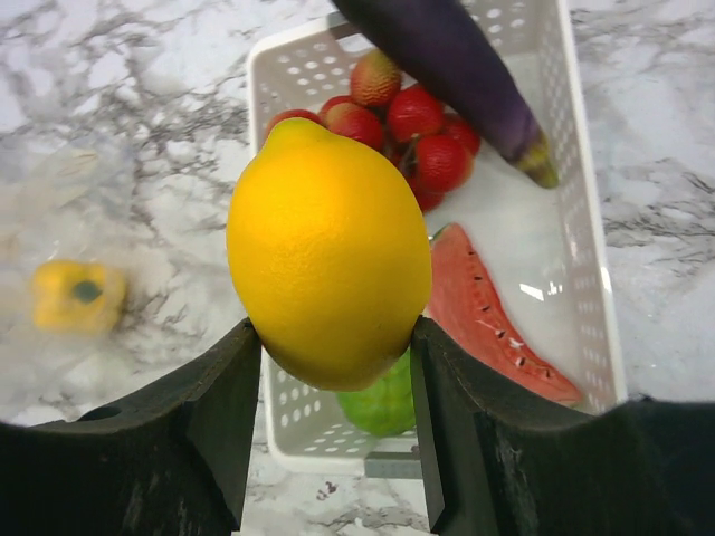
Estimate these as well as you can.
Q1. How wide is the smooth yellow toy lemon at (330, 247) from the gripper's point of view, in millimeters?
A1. Maybe 63 mm.

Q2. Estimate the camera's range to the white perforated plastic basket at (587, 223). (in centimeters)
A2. Somewhere near 24.2 cm.

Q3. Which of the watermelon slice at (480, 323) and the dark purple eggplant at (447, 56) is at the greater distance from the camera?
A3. The watermelon slice is more distant.

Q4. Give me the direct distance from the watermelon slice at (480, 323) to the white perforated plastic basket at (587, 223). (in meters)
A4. 0.097 m

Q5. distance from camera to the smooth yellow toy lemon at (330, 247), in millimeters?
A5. Approximately 110 mm.

